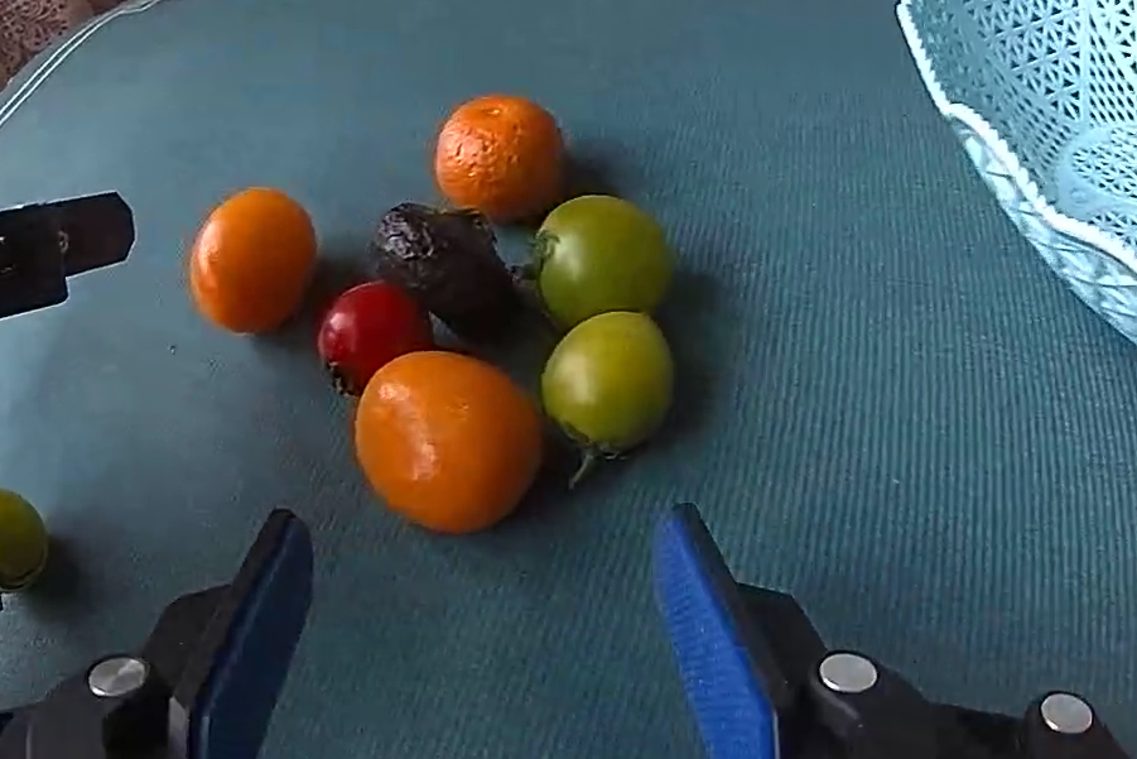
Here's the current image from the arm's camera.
How wide do my fingers need to spread to hold the dark wrinkled fruit? -> 0.027 m
How long is the dark wrinkled fruit please? -> 0.041 m
Which is farther out, the teal table mat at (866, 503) or the light blue basket? -> The light blue basket
